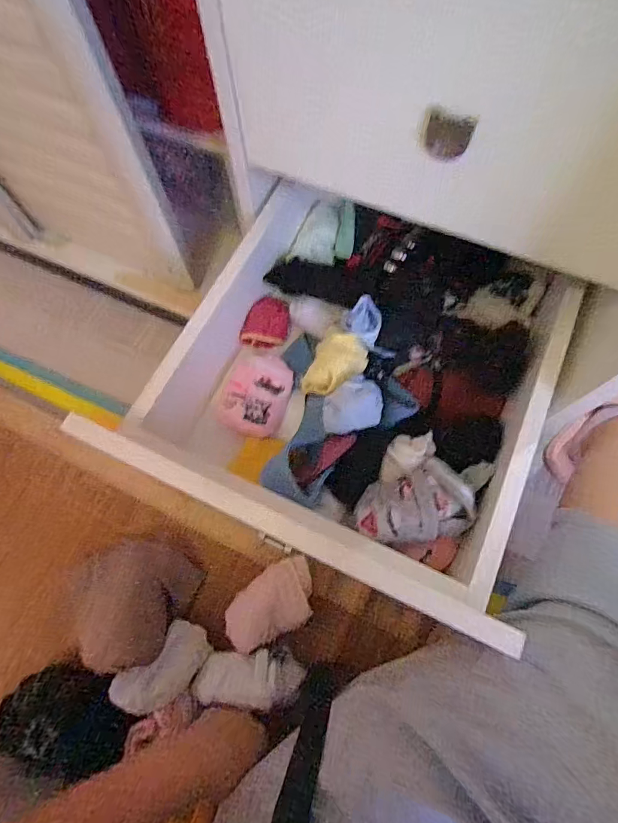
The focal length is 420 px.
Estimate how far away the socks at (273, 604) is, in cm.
46.7
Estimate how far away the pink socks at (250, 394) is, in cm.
50.9
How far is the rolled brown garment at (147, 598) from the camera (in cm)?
46.5
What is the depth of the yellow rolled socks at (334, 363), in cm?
50.2
